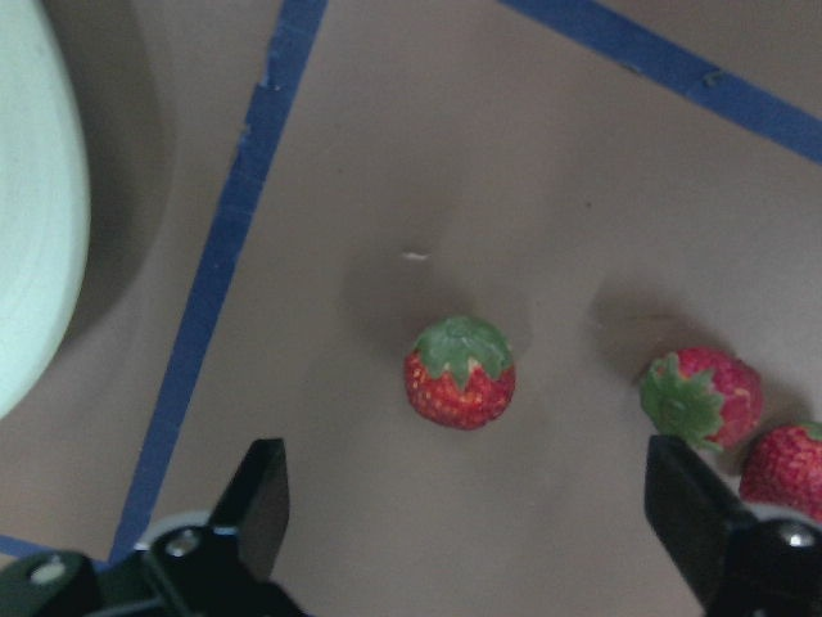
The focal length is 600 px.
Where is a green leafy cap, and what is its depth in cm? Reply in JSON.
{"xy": [450, 346], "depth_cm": 16.2}
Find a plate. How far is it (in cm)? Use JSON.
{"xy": [44, 174], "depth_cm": 14.1}
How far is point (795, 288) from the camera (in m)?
0.179
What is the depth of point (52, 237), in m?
0.147
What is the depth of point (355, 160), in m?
0.159
